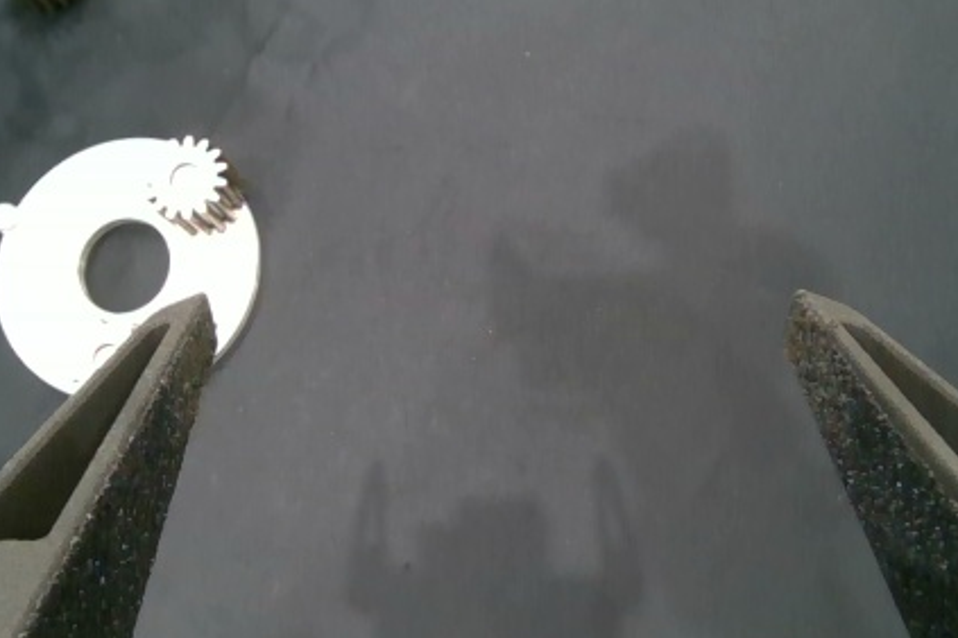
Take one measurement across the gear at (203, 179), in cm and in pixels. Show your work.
Real size ≈ 4.2 cm
Edge pixels: (179, 223), (219, 152)
Size in pixels = √((219 − 179)² + (223 − 152)²) = 81 px
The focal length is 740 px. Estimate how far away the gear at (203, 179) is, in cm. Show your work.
Distance = focal length × real size ÷ size in pixels = 740 × 4.2 ÷ 81 = 38.4 cm
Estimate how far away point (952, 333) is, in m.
0.34
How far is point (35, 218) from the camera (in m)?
0.38
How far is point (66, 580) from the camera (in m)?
0.07
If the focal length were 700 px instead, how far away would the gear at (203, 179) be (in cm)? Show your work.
Distance = focal length × real size ÷ size in pixels = 700 × 4.2 ÷ 81 = 36.3 cm
